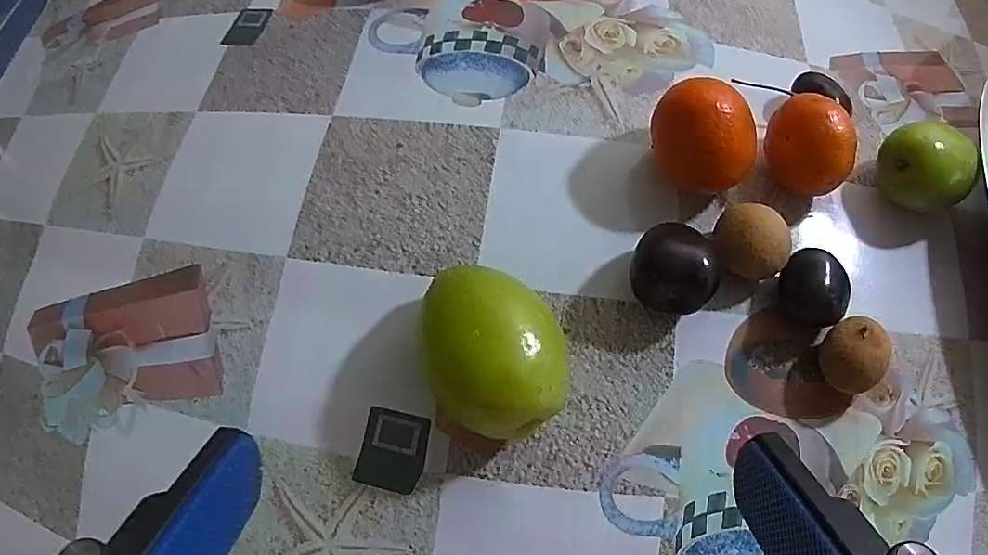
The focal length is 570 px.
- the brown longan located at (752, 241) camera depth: 16.7cm
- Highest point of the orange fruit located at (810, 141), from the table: 3.3cm
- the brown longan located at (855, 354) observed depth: 15.1cm
